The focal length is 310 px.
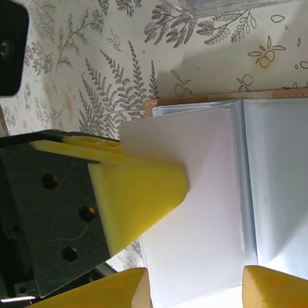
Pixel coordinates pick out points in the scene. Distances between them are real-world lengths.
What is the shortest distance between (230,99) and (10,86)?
0.106m

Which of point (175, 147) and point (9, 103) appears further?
point (9, 103)

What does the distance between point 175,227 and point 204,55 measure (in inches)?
3.62

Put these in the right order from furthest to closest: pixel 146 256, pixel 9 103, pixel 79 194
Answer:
pixel 9 103
pixel 146 256
pixel 79 194

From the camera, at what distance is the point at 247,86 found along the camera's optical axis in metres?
0.150

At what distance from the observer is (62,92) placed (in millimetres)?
345

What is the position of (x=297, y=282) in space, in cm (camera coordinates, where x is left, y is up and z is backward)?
(-3.5, -3.2, -7.2)

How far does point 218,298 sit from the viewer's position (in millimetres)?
218

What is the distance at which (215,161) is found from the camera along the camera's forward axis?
0.139 m

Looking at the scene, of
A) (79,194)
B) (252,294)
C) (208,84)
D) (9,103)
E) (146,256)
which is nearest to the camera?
(252,294)

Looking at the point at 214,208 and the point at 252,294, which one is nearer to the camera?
the point at 252,294

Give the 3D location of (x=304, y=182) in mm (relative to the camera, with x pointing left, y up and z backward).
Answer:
(-65, -12, -128)

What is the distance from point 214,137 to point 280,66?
1.69 inches

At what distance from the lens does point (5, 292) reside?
0.429ft

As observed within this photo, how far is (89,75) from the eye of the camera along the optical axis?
28.3 cm

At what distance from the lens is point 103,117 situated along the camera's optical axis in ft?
0.928

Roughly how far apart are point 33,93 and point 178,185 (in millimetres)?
351

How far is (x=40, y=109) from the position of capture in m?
0.421

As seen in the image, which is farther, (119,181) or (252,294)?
(119,181)

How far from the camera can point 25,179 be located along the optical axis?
11.7cm

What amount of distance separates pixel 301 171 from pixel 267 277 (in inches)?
2.62

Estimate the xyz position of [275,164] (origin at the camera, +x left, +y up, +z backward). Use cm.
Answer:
(-5.6, -0.5, -13.8)
